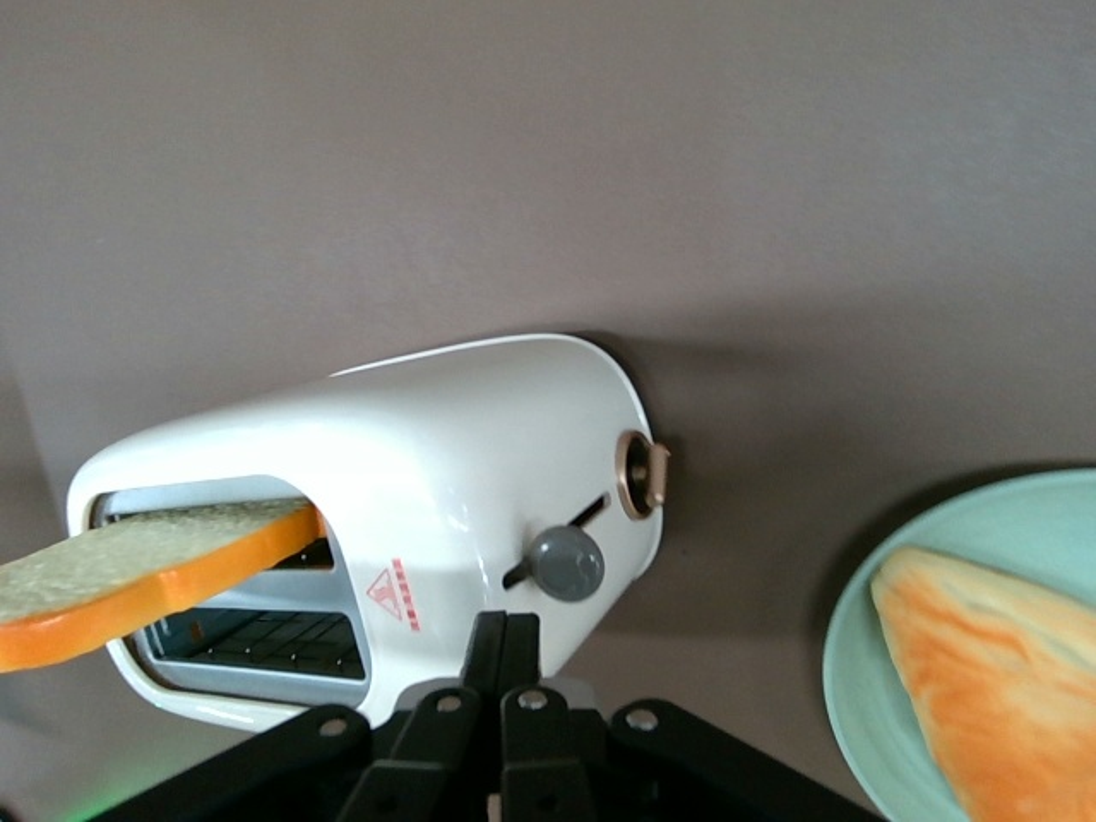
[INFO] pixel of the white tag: no white tag in view
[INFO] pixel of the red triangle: (394,596)
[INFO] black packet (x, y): black packet not found
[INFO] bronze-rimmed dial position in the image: (643,475)
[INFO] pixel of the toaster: (463,446)
